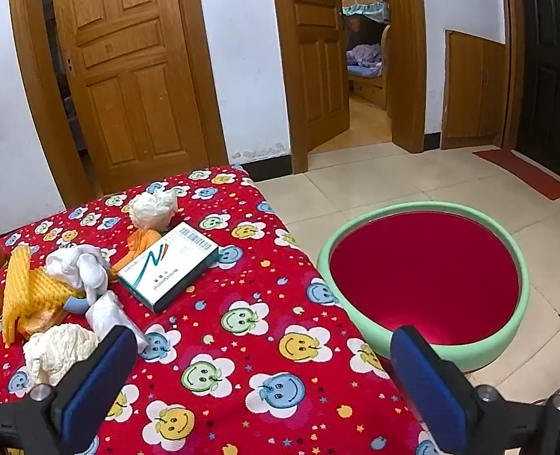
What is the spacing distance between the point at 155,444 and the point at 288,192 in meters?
1.501

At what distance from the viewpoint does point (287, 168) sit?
1751 mm

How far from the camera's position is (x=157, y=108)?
1577mm

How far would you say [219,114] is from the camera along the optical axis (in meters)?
1.482

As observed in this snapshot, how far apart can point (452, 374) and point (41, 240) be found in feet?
1.726

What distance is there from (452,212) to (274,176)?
1442 mm

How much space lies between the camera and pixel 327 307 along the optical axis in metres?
0.240

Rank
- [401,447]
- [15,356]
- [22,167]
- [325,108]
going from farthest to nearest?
[325,108] > [22,167] > [15,356] > [401,447]

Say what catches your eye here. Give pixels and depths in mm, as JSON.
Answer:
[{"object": "green-rimmed red basin", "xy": [427, 283], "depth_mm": 428}, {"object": "desk", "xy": [242, 394], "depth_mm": 180}, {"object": "white-and-teal box", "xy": [166, 268], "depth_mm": 260}]

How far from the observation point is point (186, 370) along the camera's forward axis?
0.646 ft

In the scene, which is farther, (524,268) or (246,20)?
(246,20)

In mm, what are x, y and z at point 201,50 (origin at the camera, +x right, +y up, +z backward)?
(-362, 858, -1274)

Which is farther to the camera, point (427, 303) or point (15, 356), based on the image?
point (427, 303)

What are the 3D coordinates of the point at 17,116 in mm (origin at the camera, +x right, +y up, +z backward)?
(-1339, 603, -1081)

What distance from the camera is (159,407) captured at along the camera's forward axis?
170mm

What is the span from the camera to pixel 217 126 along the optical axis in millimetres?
1509

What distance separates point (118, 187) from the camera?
71.41 inches

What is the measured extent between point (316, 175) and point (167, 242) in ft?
5.001
